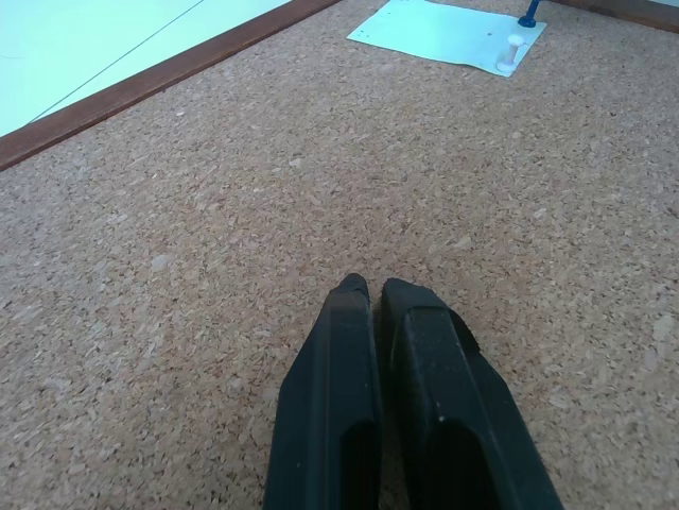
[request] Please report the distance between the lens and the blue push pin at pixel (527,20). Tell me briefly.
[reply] From the lens, the blue push pin at pixel (527,20) is about 18.0 centimeters away.
